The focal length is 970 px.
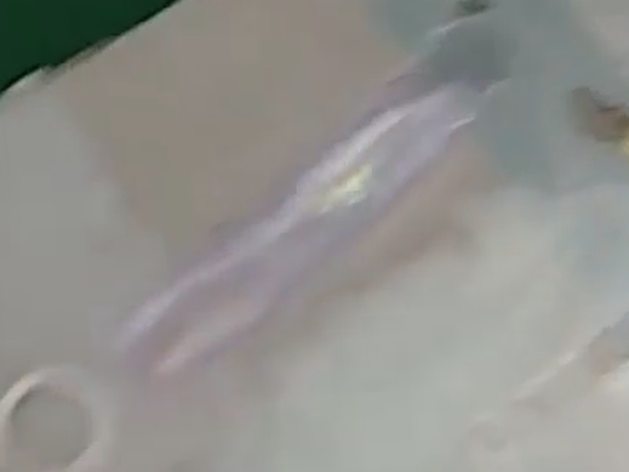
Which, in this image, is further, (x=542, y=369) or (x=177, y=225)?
(x=177, y=225)

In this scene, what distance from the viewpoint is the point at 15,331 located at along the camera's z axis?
0.468 meters

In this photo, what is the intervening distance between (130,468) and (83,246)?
0.109 meters

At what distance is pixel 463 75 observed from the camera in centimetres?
48.0

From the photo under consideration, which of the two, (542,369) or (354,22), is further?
(354,22)

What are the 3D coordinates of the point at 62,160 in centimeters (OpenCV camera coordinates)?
(-12.3, -3.6, 50.1)

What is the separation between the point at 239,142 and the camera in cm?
49.0

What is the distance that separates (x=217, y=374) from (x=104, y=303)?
0.063 meters

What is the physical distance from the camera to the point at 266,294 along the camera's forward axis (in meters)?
0.466

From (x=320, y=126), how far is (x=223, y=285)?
91 millimetres

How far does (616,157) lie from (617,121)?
0.73 inches

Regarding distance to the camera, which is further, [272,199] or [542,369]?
[272,199]

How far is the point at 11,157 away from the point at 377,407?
22.0cm

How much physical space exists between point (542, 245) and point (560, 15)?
118 millimetres

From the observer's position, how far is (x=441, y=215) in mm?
463

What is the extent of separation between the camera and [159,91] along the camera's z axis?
50.6 centimetres

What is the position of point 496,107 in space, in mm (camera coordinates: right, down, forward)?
(89, -63, 473)

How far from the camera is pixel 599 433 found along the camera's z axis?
16.49 inches

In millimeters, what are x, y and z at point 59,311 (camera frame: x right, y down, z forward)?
(-118, 36, 470)

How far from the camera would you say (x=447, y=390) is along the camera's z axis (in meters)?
0.438

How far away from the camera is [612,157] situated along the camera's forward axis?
1.495ft
